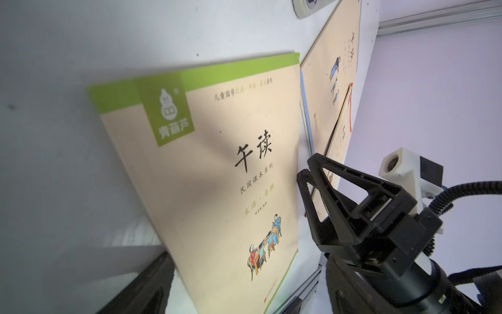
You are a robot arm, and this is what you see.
If I poke the left side of the blue-edged book near [325, 89], as seen in the image, does it move closer to the cream book near [206, 173]? Return JSON.
Answer:
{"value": "no"}
Splitting the image with a vertical line between the blue-edged book near [325, 89] and the cream book near [206, 173], is the cream book near [206, 173] in the left or right part? Return JSON.
Answer:
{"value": "left"}
Would it be accurate to say the cream book near [206, 173] is farther from the camera than the blue-edged book near [325, 89]? Return JSON.
Answer:
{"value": "no"}
Cropping away the lower part of the picture bit by bit, which of the cream book near [206, 173] or the blue-edged book near [325, 89] is the last to remain? Return JSON.
Answer:
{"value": "the blue-edged book"}
